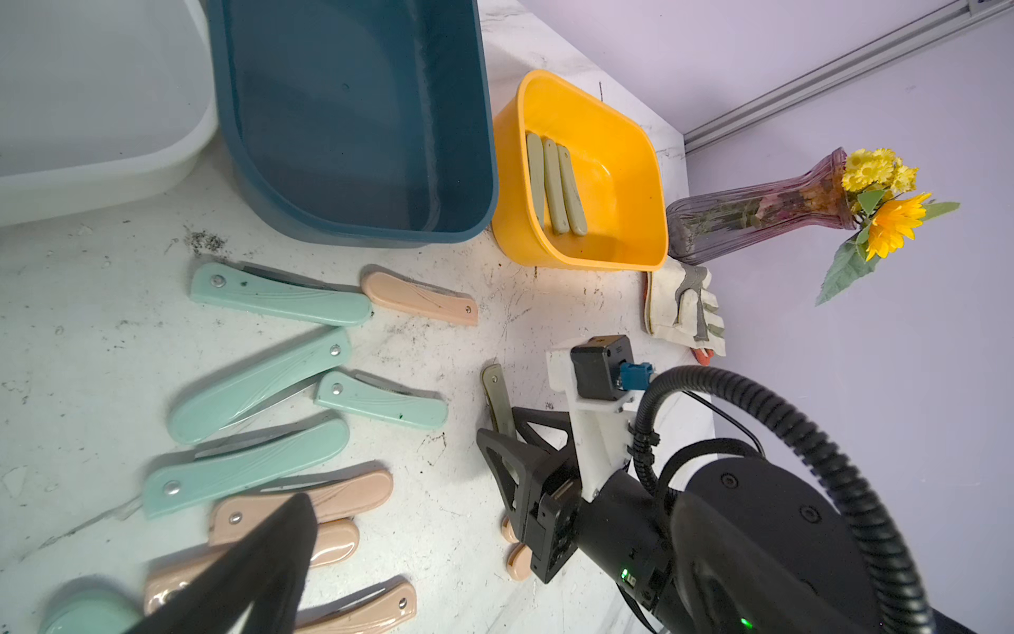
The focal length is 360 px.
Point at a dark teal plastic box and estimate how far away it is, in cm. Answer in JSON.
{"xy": [354, 95], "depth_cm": 26.5}
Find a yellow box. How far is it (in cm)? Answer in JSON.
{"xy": [618, 175], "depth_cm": 47.1}
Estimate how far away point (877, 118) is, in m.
0.53
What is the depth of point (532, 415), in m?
0.31
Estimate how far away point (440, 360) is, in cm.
28.9
